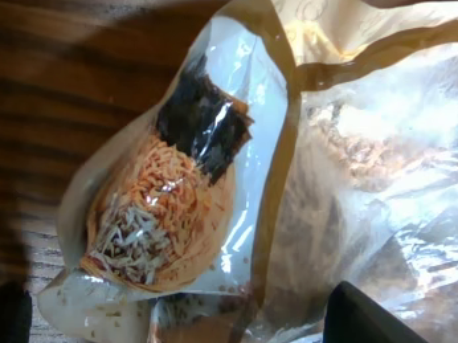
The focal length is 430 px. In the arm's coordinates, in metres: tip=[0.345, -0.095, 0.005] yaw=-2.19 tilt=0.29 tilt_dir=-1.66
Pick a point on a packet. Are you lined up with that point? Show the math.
Packet: pixel (400, 163)
Spot straight below the gripper: (167, 306)
Gap right in the image ≈ 0.063 m
Gap up in the image ≈ 0.025 m
Image right, in the arm's axes = (cos(yaw), sin(yaw)) = (cos(-2.19), sin(-2.19)) = (-0.580, -0.814)
Image up, in the arm's axes = (-sin(yaw), cos(yaw)) = (0.814, -0.580)
Move = gap right × image right + gap up × image up = 0.063 × (-0.580, -0.814) + 0.025 × (0.814, -0.580) = (-0.016, -0.066) m
Target = tip + move = (0.345, -0.095) + (-0.016, -0.066) = (0.329, -0.161) m
Distance to move = √((-0.016)² + (-0.066)²) = 0.068 m
Lined up (within 0.02 m)? 0.068 ≥ 0.02, so no
